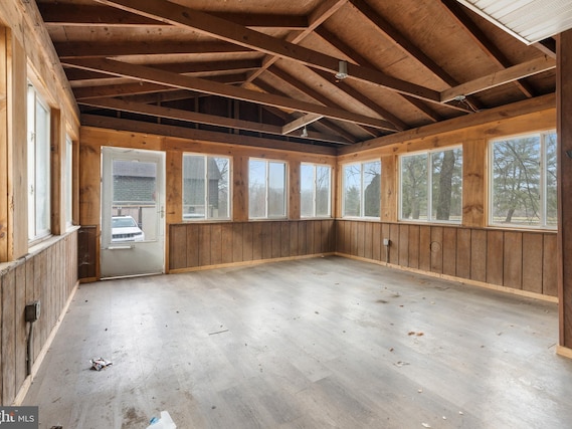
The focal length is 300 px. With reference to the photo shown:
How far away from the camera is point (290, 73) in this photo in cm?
487

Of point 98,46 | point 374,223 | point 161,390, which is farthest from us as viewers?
point 374,223

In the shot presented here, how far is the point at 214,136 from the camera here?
573 centimetres

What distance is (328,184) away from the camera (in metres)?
7.37

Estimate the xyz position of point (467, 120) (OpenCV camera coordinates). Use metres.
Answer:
(2.85, -1.48, 4.68)

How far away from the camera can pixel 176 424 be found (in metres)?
1.70

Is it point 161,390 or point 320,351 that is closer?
point 161,390

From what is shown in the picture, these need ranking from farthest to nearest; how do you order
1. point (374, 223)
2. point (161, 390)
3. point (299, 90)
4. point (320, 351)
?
point (374, 223) > point (299, 90) > point (320, 351) > point (161, 390)

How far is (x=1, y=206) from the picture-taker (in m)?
1.74

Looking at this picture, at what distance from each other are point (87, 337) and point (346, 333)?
7.94 ft

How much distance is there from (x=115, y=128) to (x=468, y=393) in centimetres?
559

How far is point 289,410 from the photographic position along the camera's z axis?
1819mm

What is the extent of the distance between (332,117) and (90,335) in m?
4.22

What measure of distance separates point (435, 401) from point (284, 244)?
16.0 feet

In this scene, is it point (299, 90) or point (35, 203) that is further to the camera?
point (299, 90)

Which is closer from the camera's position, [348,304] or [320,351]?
[320,351]

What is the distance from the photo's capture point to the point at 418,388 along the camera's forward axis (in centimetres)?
203

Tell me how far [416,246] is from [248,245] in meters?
3.22

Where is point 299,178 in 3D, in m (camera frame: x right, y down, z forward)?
(0.30, -0.82, 6.85)

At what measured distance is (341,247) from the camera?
7241mm

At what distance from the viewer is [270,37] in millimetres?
3116

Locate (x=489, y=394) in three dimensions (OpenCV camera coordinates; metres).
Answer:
(1.33, 1.18, 1.96)

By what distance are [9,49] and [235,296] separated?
10.5 feet
